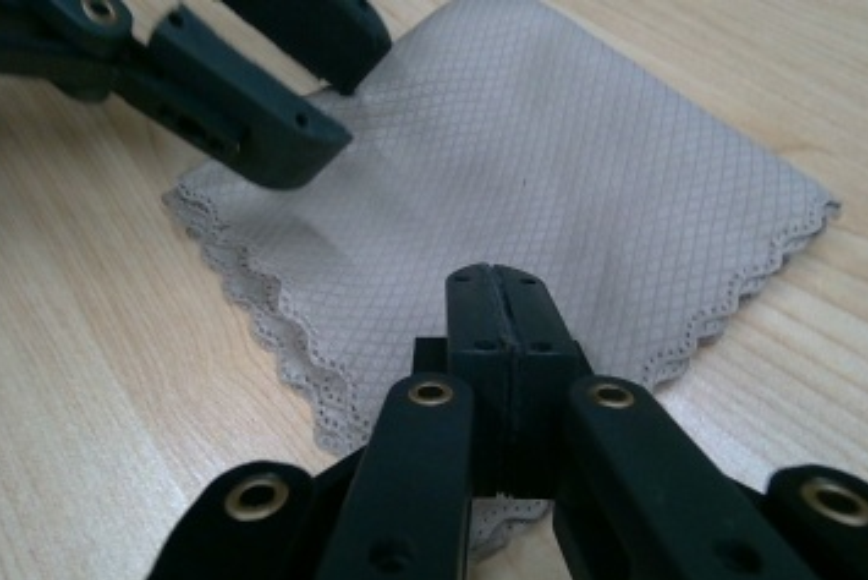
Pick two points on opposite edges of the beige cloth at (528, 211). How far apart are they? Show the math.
Actual span ≈ 13.0 cm
Edges: (279, 374), (691, 106)
Span in the image = sqrt((691 - 279)^2 + (374 - 106)^2) = 491 px
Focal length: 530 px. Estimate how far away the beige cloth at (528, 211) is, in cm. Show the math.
Depth = focal length * actual span / span in the image = 530 * 13.0 / 491 = 14.0 cm
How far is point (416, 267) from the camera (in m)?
0.131
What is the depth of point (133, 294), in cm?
13.5
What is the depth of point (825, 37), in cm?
16.8
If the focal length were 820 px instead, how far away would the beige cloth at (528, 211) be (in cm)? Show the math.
Depth = focal length * actual span / span in the image = 820 * 13.0 / 491 = 21.7 cm
